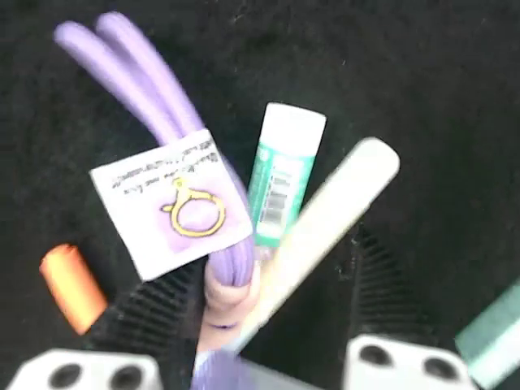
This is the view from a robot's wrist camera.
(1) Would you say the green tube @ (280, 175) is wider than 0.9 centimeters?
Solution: yes
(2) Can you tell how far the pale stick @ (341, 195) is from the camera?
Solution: 13.7 centimeters
